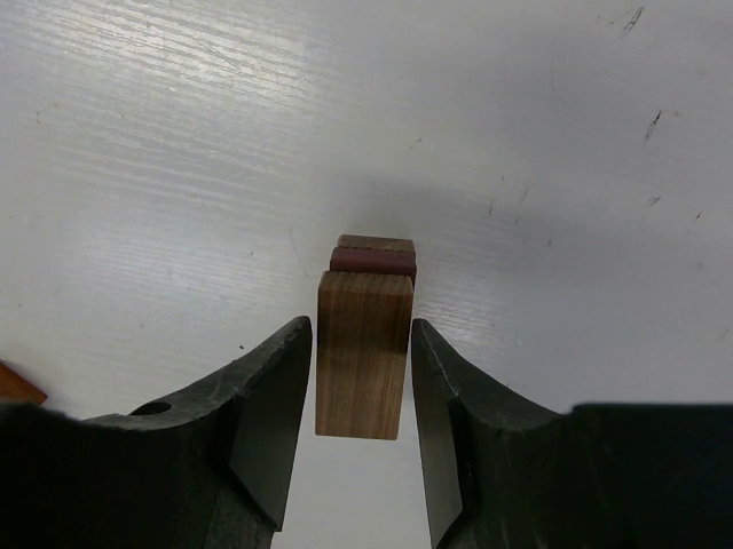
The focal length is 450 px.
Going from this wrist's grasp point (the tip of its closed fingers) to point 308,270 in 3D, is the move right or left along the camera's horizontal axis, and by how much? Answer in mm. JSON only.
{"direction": "left", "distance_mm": 22}

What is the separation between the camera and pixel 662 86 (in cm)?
15.9

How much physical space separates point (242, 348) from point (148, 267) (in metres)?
0.052

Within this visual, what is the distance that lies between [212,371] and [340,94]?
0.433ft

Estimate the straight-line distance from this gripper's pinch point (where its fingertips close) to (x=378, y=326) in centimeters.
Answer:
1.2

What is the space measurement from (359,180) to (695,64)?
0.412 feet

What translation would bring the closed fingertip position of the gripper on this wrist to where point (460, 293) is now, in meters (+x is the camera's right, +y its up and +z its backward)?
(0.041, 0.010, -0.040)

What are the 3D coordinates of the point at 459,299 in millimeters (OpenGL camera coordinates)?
(35, -12, -190)

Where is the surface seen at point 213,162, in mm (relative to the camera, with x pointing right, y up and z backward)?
(-61, 41, -168)

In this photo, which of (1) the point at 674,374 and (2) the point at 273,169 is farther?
(1) the point at 674,374

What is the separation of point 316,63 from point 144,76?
0.061m

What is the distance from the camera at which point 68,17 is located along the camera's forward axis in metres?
0.150

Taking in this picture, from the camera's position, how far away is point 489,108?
16.1 centimetres

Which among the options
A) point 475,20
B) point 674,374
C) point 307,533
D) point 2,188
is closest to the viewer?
point 475,20

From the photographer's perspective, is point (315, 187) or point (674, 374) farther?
point (674, 374)

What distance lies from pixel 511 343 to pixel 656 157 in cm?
9.3

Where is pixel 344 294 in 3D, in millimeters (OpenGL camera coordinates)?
(-10, -7, -136)

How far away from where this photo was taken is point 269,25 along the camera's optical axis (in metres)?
0.151

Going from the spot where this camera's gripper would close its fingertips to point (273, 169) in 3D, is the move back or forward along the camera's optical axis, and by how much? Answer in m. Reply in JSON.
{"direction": "forward", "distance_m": 0.020}

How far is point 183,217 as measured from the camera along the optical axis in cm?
17.6

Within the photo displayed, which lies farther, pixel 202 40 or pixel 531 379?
pixel 531 379

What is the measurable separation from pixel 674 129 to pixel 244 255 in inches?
6.72

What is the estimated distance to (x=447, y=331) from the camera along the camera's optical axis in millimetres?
196

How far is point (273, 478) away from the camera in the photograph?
10.1 centimetres

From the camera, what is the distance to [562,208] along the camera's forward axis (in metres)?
0.175

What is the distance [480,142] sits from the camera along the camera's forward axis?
0.166m

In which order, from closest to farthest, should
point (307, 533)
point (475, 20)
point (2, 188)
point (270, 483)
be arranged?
point (270, 483)
point (475, 20)
point (2, 188)
point (307, 533)
